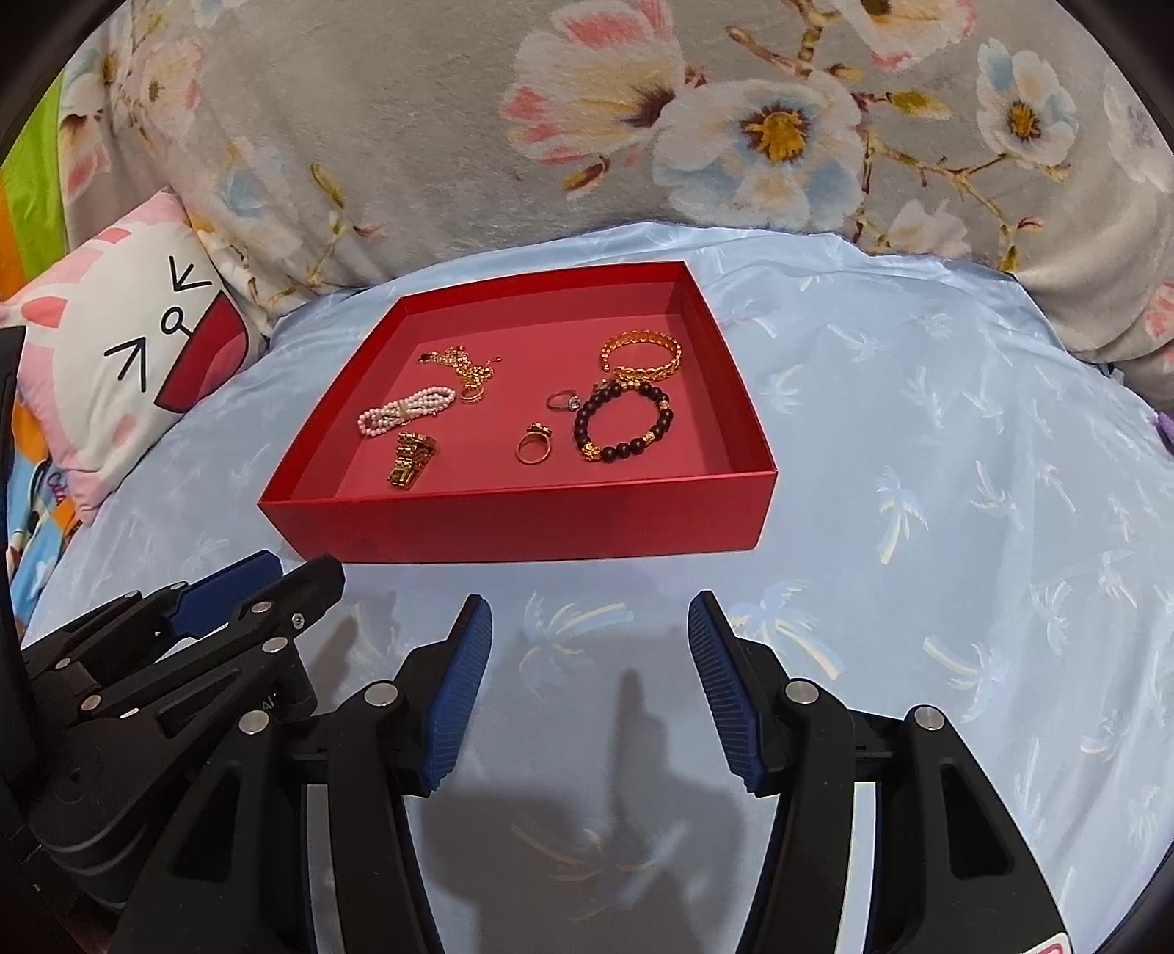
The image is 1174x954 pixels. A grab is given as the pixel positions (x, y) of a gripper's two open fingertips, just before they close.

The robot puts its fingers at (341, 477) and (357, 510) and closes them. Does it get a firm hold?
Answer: No

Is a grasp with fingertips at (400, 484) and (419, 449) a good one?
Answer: No

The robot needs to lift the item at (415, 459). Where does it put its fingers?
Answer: [[391, 458], [433, 469]]

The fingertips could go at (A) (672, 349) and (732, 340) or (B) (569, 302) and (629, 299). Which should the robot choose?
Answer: A

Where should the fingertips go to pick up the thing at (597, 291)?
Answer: [[671, 374], [756, 379]]

